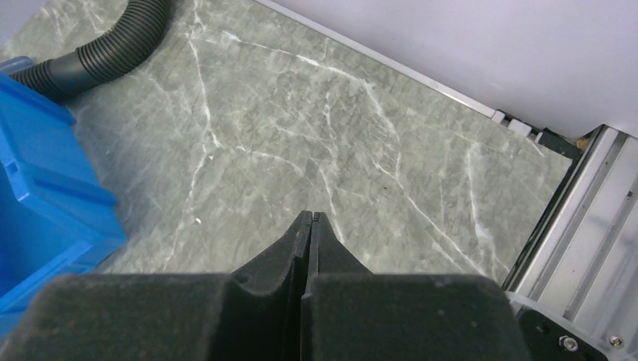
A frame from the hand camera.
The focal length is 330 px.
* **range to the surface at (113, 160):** 385 mm
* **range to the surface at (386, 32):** 375 mm
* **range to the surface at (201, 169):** 365 mm
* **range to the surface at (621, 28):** 226 mm
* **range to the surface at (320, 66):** 383 mm
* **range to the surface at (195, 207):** 353 mm
